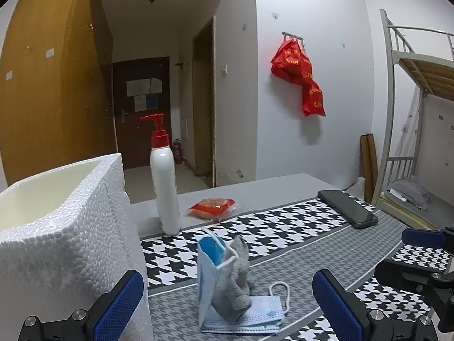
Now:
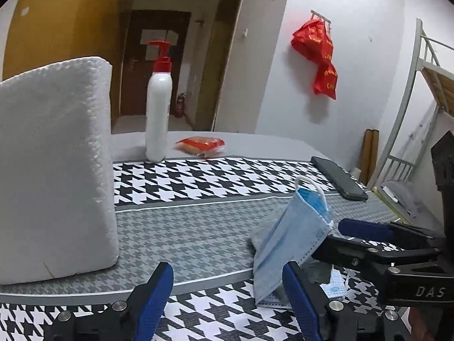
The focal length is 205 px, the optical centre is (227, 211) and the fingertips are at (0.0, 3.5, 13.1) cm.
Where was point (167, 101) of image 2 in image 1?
[172, 175]
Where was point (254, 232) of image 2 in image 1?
[281, 293]
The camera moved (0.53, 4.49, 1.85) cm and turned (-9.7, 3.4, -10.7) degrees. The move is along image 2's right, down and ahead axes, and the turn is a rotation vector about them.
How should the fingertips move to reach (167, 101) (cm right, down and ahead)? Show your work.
In image 1: (172, 175)
Lens distortion: too large to triangulate
Depth ≈ 26.8 cm
Right of the camera ≈ -9.1 cm
Down from the camera ≈ -16.6 cm
Offset = (right, down, depth) − fingertips = (-9.1, -16.6, 26.8) − (0.0, 3.5, 13.1) = (-9.1, -20.1, 13.7) cm
Between the fingers? no
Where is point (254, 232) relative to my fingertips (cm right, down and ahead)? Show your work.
In image 1: (281, 293)
Lens distortion: too large to triangulate
Depth ≈ 21.1 cm
Right of the camera = (x − centre x) × depth ÷ focal length = (254 − 227) × 21.1 ÷ 205 = 2.8 cm
Down from the camera = (y − centre y) × depth ÷ focal length = (232 − 211) × 21.1 ÷ 205 = 2.2 cm
Offset = (right, down, depth) − fingertips = (2.8, 2.2, 21.1) − (0.0, 3.5, 13.1) = (2.8, -1.3, 8.0) cm
Between the fingers? no
